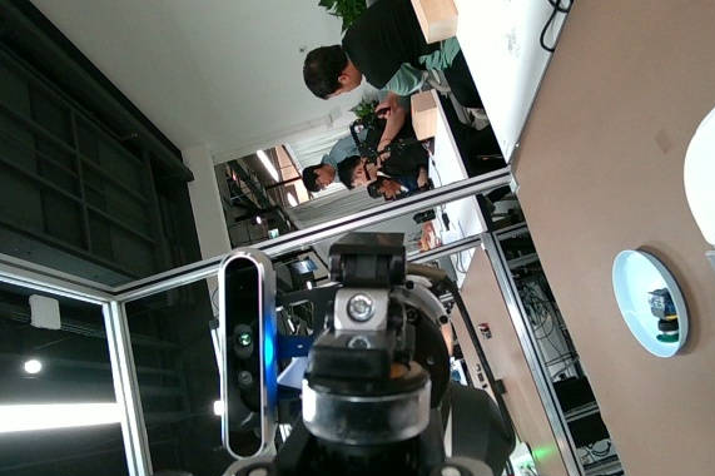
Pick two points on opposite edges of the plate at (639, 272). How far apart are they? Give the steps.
Real size ≈ 18.0 cm
Edge pixels: (625, 251), (675, 352)
Apparent size = sqrt((675 - 625)^2 + (352 - 251)^2) = 113 px
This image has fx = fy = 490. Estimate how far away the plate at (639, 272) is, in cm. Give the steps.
Distance from the camera = focal length * real size / apparent size = 490 * 18.0 / 113 = 78.1 cm
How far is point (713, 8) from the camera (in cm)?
50.5
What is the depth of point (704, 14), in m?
0.52
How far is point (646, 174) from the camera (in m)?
0.71
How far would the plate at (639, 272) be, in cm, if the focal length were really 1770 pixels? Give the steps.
Distance from the camera = focal length * real size / apparent size = 1770 * 18.0 / 113 = 281.9 cm
